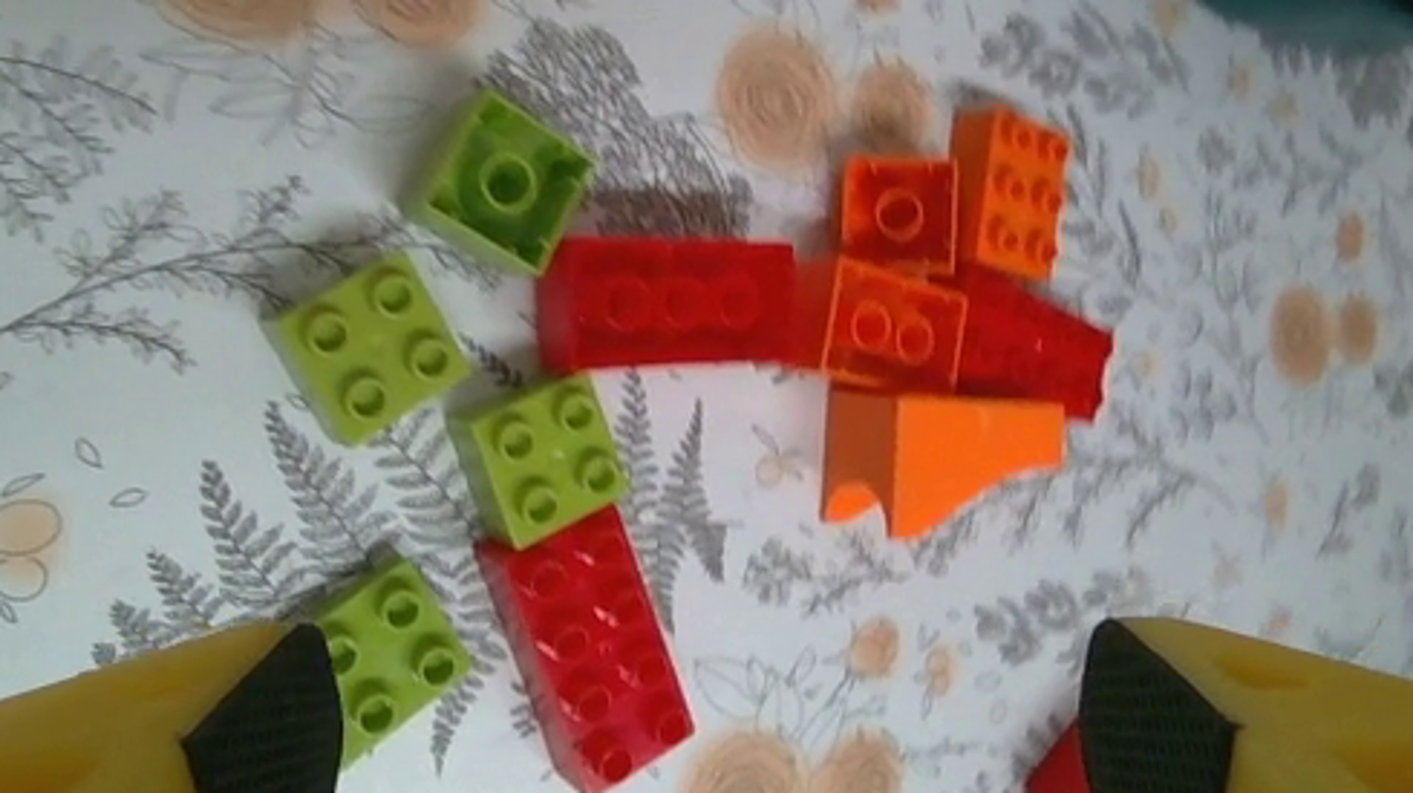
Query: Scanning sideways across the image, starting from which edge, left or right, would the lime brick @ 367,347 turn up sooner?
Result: left
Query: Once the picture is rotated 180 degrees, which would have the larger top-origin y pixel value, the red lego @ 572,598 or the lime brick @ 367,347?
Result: the lime brick
